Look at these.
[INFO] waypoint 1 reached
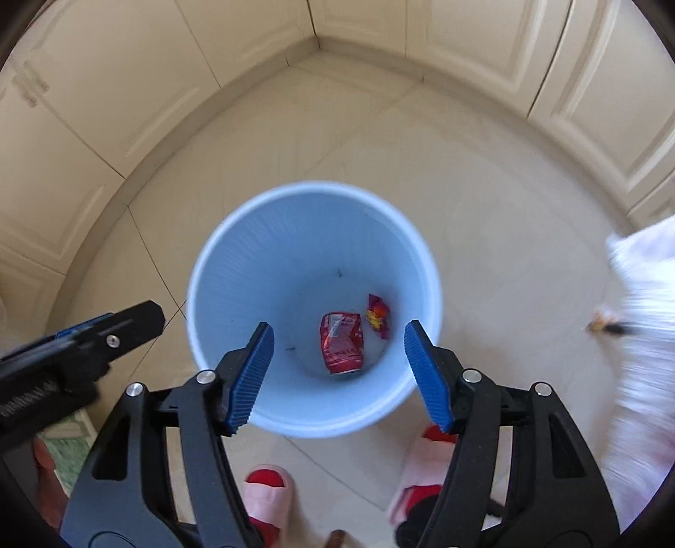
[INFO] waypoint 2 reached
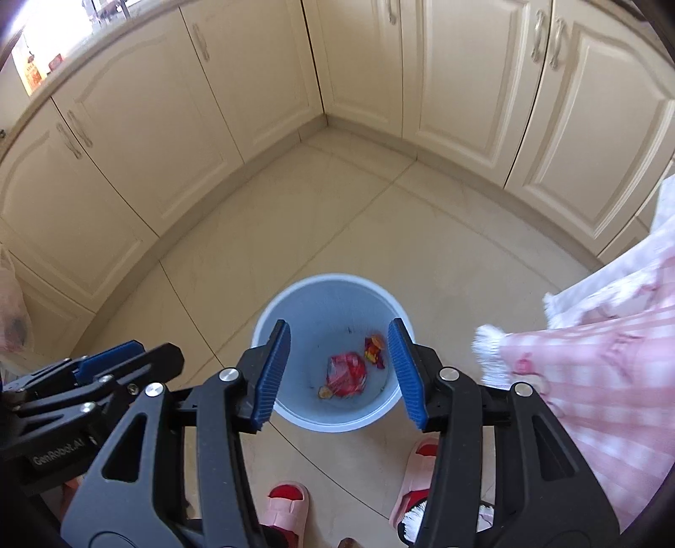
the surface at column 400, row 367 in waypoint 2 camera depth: 0.095m
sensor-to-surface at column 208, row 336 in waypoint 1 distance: 0.254m
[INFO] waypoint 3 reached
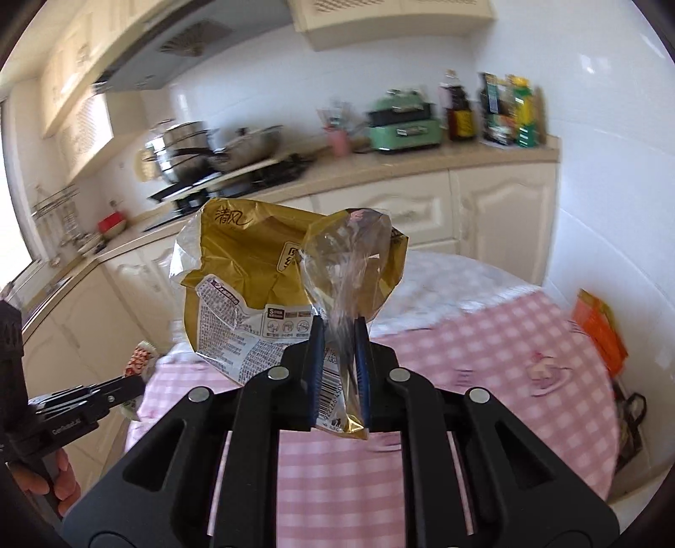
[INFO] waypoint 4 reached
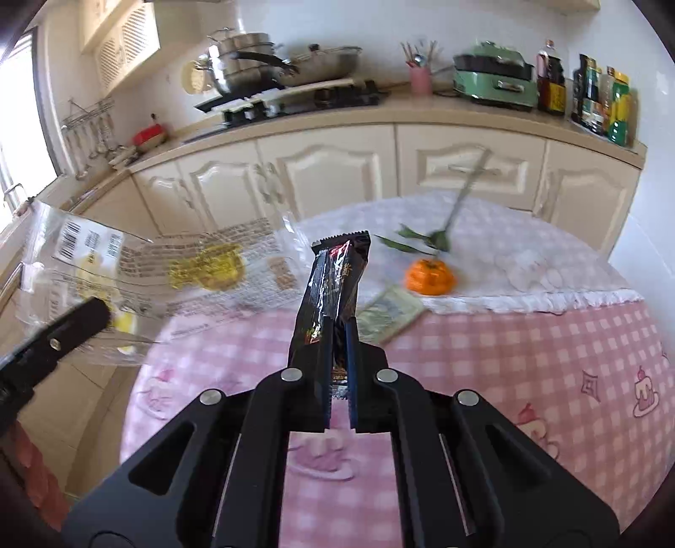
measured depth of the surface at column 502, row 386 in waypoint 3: 0.192m
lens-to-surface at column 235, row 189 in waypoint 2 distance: 0.969m
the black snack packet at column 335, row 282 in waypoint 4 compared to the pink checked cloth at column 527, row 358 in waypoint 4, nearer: the black snack packet
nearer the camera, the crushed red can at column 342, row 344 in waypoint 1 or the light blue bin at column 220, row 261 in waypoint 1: the light blue bin
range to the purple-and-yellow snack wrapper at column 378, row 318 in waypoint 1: 0.427m
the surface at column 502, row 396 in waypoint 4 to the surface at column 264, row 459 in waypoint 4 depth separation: 0.099m
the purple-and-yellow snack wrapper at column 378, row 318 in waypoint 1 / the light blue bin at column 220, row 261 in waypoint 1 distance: 0.270m
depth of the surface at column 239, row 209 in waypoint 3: 0.135m
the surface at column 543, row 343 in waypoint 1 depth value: 0.395m
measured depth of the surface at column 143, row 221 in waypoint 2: 0.711m
